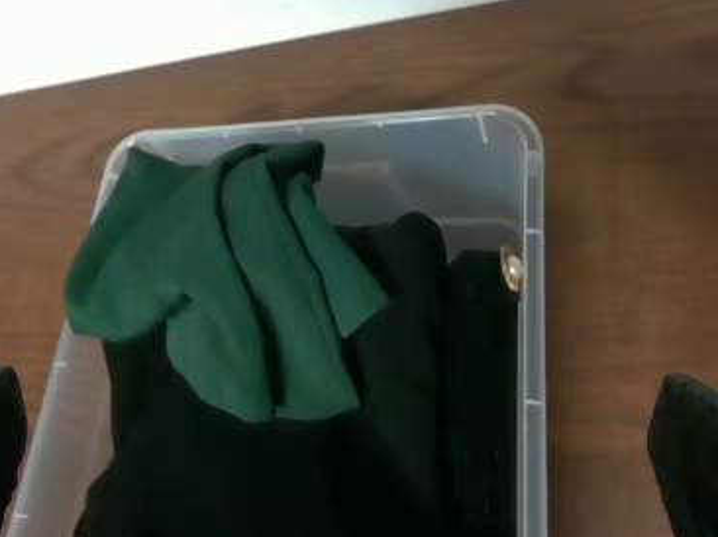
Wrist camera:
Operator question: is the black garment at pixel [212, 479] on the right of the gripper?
Nope

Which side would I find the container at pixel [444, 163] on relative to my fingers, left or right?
Right

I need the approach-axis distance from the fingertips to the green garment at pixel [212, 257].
Roughly 21.0 cm

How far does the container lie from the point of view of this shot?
Roughly 39.5 cm

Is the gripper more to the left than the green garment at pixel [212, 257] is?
Nope

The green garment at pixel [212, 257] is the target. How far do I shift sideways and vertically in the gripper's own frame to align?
6.4 cm left, 9.6 cm down

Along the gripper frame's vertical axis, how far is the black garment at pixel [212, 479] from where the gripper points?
19.5 cm down

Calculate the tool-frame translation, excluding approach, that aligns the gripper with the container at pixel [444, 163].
6.5 cm right, 7.8 cm down

